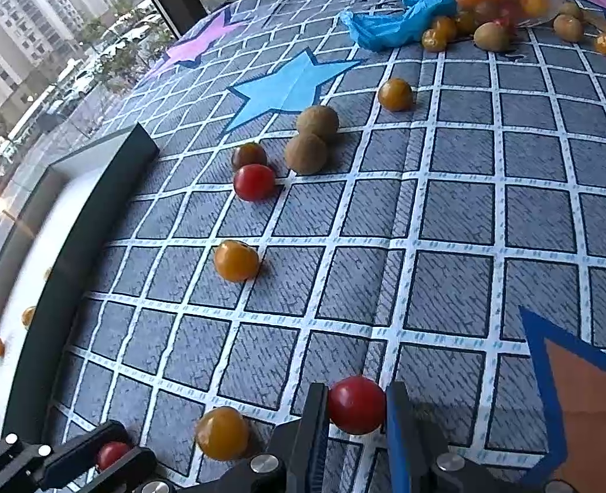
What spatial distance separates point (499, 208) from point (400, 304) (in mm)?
67

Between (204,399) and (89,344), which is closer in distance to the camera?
(204,399)

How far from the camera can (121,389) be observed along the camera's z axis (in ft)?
0.589

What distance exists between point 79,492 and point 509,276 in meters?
0.210

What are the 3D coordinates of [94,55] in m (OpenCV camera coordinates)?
(-2.443, -2.261, 3.202)

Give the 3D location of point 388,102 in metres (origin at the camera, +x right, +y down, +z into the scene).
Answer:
(0.050, -0.092, 0.209)

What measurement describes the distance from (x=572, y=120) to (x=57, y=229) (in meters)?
0.459

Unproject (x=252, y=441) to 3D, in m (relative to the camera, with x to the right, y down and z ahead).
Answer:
(-0.024, 0.080, 0.135)

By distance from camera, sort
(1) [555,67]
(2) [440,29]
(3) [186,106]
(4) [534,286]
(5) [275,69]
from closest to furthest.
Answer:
1. (4) [534,286]
2. (1) [555,67]
3. (2) [440,29]
4. (5) [275,69]
5. (3) [186,106]

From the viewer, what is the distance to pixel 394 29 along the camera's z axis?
0.821 feet

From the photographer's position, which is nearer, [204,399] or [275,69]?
[204,399]

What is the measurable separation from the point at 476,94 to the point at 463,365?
175 mm

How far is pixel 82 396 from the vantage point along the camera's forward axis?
19.0 centimetres

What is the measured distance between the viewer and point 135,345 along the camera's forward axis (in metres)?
0.191

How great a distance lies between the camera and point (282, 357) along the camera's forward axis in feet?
0.496

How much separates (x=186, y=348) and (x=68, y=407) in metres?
0.117

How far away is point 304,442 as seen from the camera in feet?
0.258

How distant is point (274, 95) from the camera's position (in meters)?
0.285

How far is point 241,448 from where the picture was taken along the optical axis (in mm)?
126

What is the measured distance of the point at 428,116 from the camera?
20.1 centimetres

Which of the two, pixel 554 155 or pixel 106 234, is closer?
pixel 554 155

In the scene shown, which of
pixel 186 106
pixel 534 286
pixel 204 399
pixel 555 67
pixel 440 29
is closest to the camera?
pixel 534 286

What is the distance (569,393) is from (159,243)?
0.244 meters
